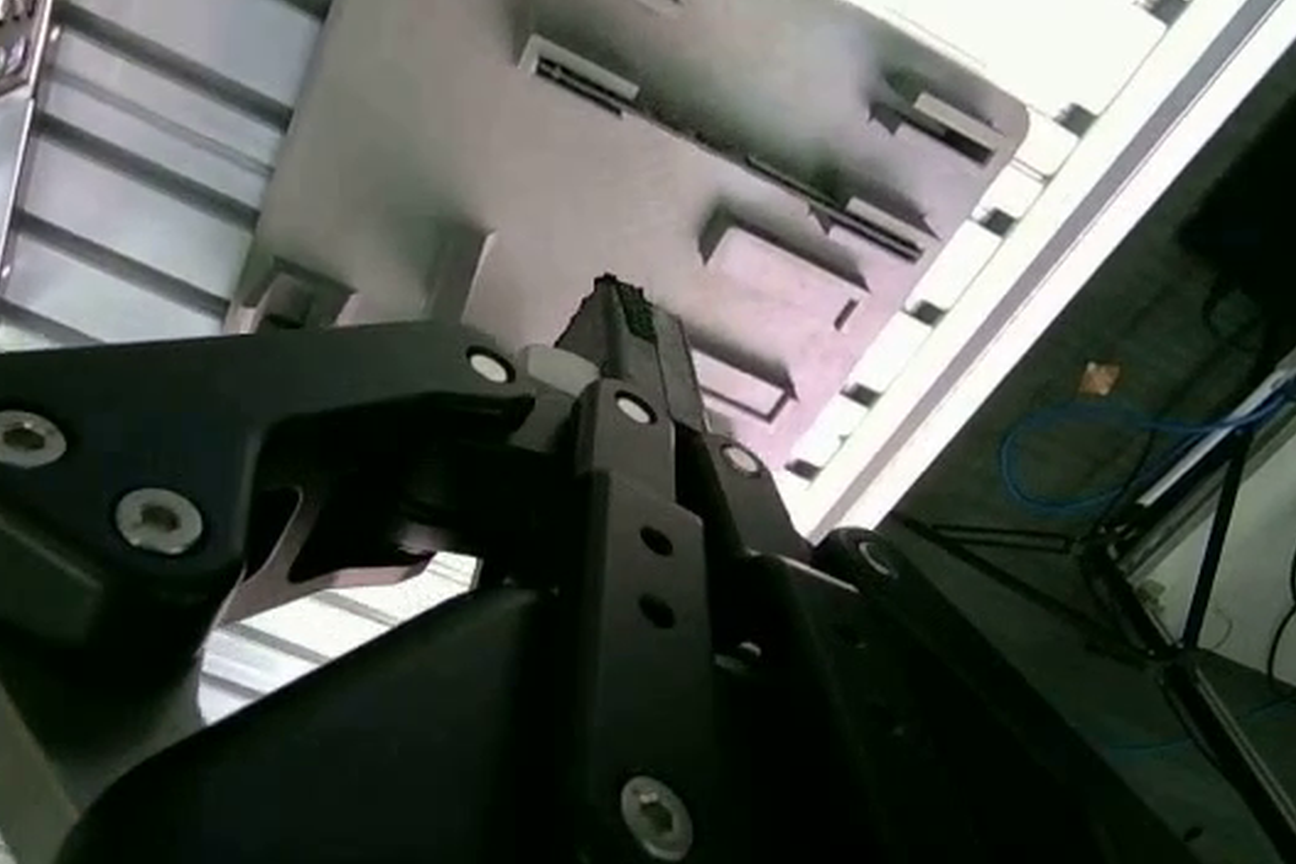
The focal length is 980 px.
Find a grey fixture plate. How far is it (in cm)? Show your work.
Position in the image: (447, 185)
Endpoints: (331, 17), (888, 319)
Apparent size = sqrt((888 - 331)**2 + (319 - 17)**2) = 634 px
Real size ~ 21.5 cm
Distance = focal length * real size / apparent size = 980 * 21.5 / 634 = 33.2 cm
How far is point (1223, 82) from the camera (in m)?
0.306
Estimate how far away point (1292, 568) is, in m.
1.284
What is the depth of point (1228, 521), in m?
1.138
